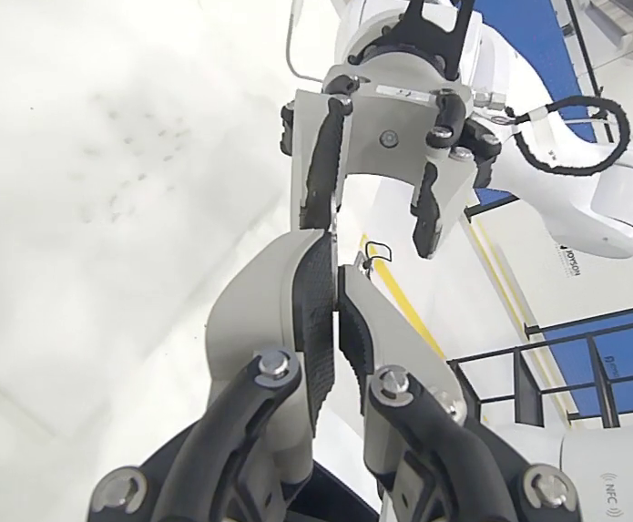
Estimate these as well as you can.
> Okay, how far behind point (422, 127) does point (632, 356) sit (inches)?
113.0
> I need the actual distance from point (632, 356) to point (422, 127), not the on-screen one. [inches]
149.2
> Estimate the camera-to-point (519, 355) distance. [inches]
87.9
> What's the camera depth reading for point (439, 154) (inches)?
7.6
